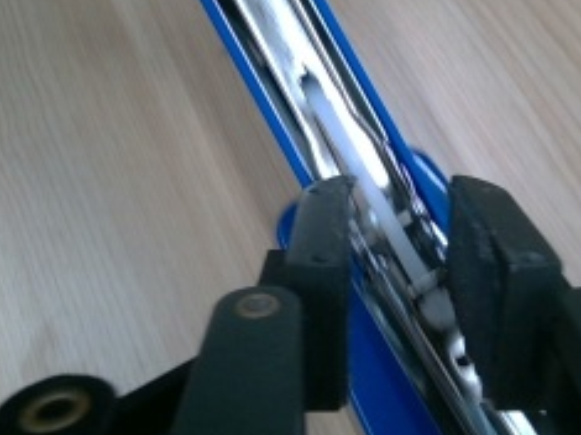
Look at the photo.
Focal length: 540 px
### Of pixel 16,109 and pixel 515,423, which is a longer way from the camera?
pixel 16,109

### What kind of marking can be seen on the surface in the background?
It has a pale streaky wood grain.

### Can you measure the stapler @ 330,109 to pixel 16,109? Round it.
12 centimeters

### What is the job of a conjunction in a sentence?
A conjunction joins words, phrases or clauses together.

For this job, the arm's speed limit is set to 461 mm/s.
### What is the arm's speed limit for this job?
461 mm/s

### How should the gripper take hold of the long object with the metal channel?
Close the jaws gently on its outer sides so the metal parts inside aren't bent.

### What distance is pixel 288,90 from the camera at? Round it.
10 centimeters

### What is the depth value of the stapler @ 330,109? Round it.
10 centimeters

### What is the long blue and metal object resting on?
A light wooden surface

